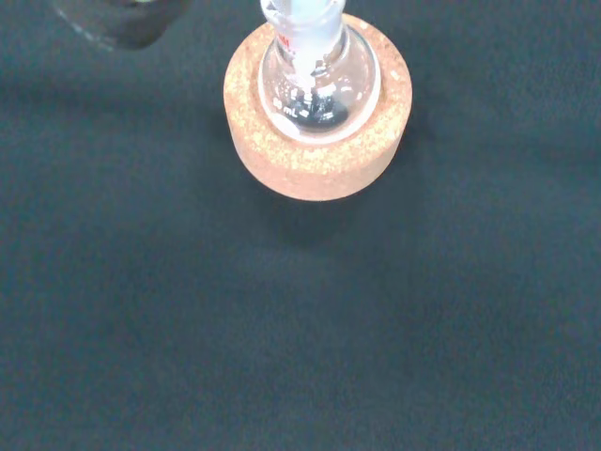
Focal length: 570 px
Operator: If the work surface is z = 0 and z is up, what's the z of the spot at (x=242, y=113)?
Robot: Measured up from the work surface, the spot at (x=242, y=113) is at 3.0 cm.
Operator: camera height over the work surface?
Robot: The camera is 23.7 cm above the work surface.
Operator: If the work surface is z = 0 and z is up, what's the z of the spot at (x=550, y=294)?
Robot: Measured up from the work surface, the spot at (x=550, y=294) is at 0.0 cm.
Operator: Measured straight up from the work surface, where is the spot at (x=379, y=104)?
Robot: The spot at (x=379, y=104) is 3.0 cm above the work surface.
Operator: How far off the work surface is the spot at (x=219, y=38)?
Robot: Measured up from the work surface, the spot at (x=219, y=38) is at 0.0 cm.
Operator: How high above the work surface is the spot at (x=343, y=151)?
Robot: The spot at (x=343, y=151) is 2.8 cm above the work surface.
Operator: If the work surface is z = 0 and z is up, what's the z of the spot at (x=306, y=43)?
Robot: The spot at (x=306, y=43) is 6.7 cm above the work surface.
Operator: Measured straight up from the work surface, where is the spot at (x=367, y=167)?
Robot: The spot at (x=367, y=167) is 2.2 cm above the work surface.
